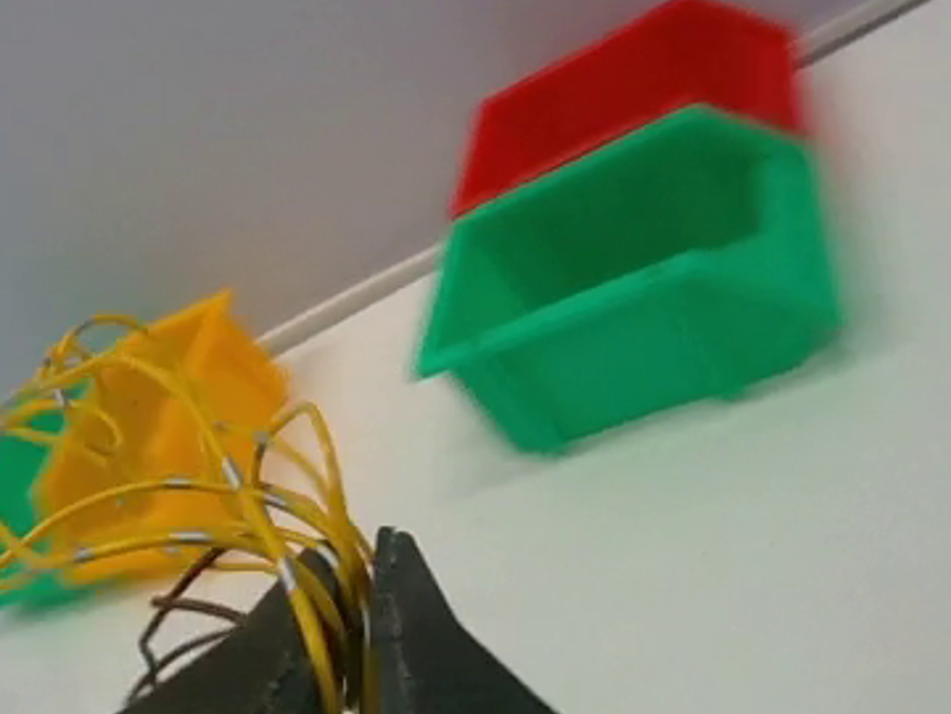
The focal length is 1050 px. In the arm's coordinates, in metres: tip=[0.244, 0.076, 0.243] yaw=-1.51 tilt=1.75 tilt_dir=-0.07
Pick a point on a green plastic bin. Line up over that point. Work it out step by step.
Green plastic bin: at (651, 276)
Where the gripper would land: below the picture
Error right in the picture ≈ 0.027 m
Error up in the picture ≈ 0.261 m
Picture right, in the arm's axes = (cos(yaw), sin(yaw)) = (cos(-1.51), sin(-1.51)) = (0.061, -0.998)
Picture up, in the arm's axes = (-sin(yaw), cos(yaw)) = (0.998, 0.061)
Move = error right * picture right + error up * picture up = 0.027 * (0.061, -0.998) + 0.261 * (0.998, 0.061) = (0.262, -0.011) m
New position = tip + move = (0.244, 0.076) + (0.262, -0.011) = (0.506, 0.065) m
Distance to move = sqrt(0.262^2 + (-0.011)^2) = 0.262 m
Lined up to begin with (within 0.02 m)? 0.262 >= 0.02, so no
